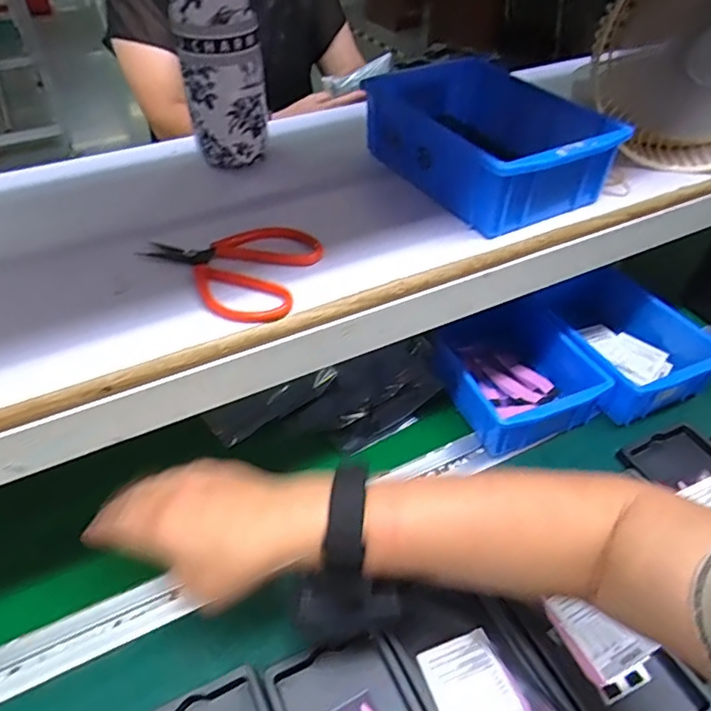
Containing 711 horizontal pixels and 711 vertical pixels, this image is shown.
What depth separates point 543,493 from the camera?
1.160 ft

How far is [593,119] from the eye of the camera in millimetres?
466

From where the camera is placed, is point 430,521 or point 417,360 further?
point 417,360

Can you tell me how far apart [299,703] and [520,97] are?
1.741 ft

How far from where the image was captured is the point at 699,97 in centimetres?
53.3

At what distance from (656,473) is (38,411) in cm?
52.7

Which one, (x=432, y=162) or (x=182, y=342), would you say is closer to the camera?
(x=182, y=342)

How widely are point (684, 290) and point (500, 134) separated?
1.159 feet

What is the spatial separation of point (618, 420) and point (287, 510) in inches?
15.43

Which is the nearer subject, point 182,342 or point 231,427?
point 182,342

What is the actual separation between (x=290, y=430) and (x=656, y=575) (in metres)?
0.36

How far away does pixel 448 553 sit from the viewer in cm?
35.1

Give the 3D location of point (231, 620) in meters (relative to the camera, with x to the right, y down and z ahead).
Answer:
(-0.097, 0.207, 0.449)

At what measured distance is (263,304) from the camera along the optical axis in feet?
1.23

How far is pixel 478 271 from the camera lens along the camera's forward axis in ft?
1.42

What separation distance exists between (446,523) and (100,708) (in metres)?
0.30

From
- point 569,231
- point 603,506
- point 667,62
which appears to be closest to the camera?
point 603,506

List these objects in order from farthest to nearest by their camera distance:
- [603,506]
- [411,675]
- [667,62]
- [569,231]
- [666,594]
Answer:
[667,62]
[569,231]
[411,675]
[603,506]
[666,594]

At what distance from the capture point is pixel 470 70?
1.778ft

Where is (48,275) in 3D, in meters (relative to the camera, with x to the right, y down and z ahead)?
(-0.217, -0.056, 0.407)

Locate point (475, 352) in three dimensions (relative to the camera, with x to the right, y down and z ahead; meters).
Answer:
(0.138, -0.003, 0.664)

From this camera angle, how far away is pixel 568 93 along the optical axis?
24.24 inches

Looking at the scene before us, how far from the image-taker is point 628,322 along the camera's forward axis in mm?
688
